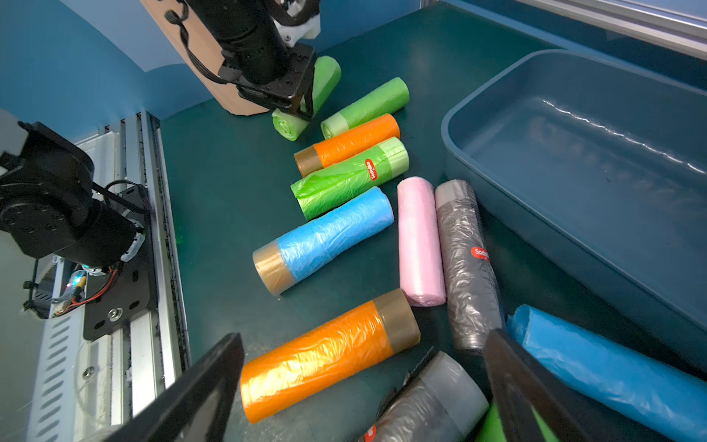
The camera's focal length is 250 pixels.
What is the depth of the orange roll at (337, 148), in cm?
34.5
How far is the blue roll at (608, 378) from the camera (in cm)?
17.4
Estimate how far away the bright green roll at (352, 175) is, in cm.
30.7
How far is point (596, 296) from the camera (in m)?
0.24
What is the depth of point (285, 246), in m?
0.25
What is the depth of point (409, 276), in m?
0.24
